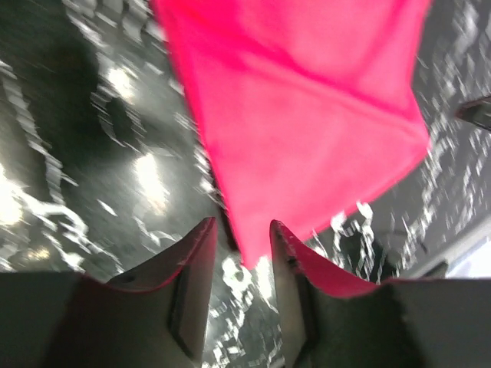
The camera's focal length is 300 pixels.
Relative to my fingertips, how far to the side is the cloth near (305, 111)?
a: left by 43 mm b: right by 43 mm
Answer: b
